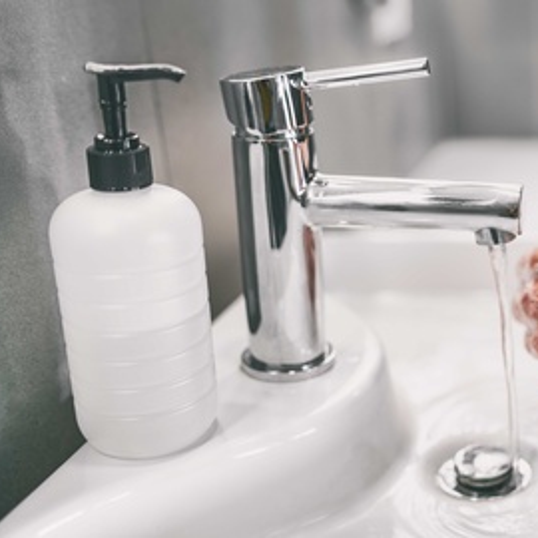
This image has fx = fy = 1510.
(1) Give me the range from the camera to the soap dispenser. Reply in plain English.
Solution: I'd say 28.0 inches.
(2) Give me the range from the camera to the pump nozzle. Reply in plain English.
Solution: I'd say 27.8 inches.
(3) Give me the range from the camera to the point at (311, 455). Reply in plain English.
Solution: I'd say 31.2 inches.
